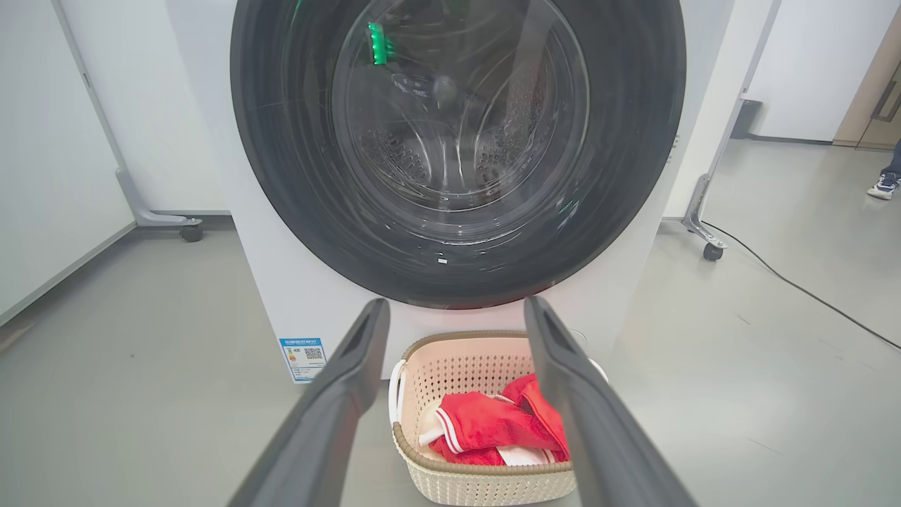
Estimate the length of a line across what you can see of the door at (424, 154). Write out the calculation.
True span ≈ 43.8 cm
Edges: (246, 154), (668, 154)
Span in the image = 668 - 246 = 422 px
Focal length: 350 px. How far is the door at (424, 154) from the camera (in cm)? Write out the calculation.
Depth = focal length · true span / span in the image = 350 · 43.8 / 422 = 36.3 cm
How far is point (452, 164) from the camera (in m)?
0.443
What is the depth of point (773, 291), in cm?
89.5
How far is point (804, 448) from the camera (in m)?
0.510
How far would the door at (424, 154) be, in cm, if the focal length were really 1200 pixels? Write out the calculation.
Depth = focal length · true span / span in the image = 1200 · 43.8 / 422 = 124.5 cm
